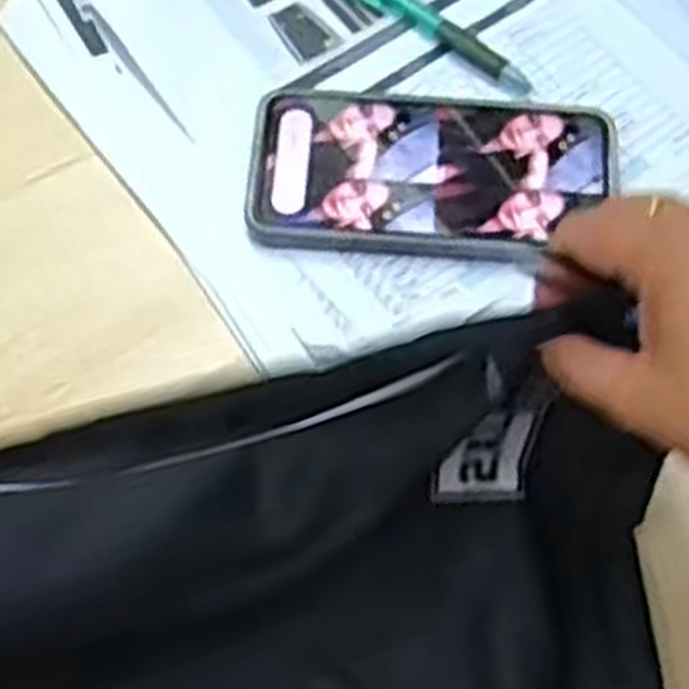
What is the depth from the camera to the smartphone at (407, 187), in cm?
51.5
